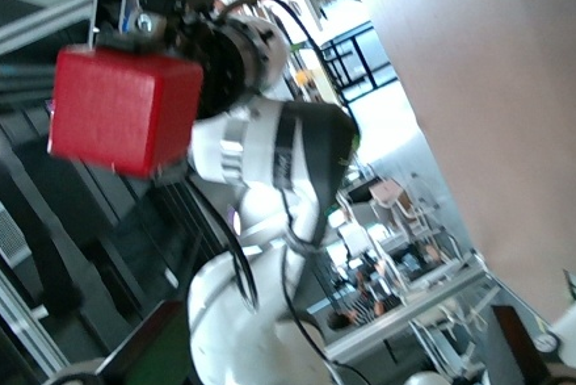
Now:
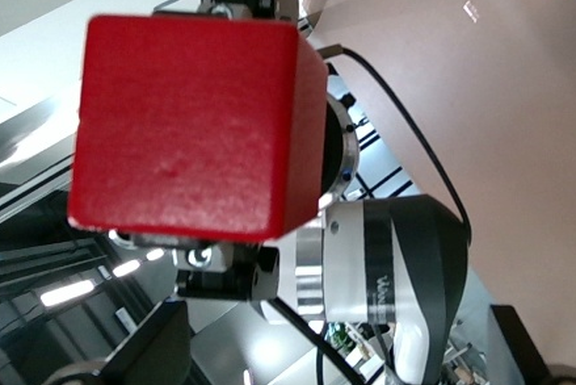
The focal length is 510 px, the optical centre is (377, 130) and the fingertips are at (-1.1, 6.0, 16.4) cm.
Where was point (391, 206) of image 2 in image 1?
[302, 109]
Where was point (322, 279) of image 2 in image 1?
[241, 153]
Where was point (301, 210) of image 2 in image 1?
[169, 153]
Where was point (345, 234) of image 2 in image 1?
[264, 123]
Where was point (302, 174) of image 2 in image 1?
[169, 137]
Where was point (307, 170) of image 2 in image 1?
[174, 133]
